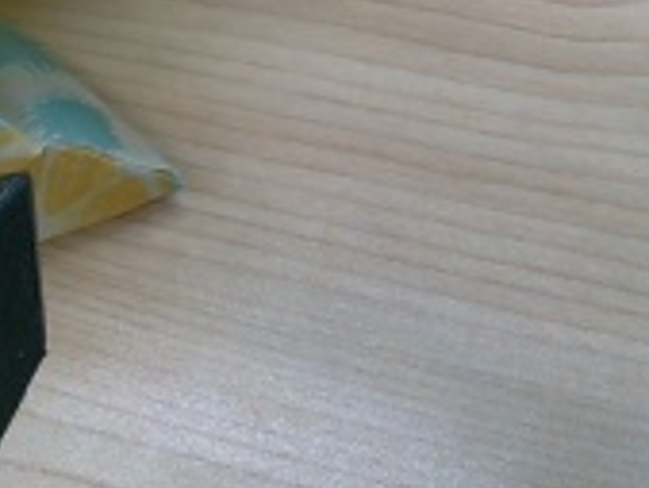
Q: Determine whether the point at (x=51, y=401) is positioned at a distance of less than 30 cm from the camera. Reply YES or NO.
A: YES
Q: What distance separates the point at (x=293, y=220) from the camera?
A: 15.2 cm
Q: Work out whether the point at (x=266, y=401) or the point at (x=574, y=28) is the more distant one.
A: the point at (x=574, y=28)
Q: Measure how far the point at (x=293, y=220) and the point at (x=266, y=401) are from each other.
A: 3.4 cm
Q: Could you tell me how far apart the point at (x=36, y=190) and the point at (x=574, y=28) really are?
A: 11.0 cm
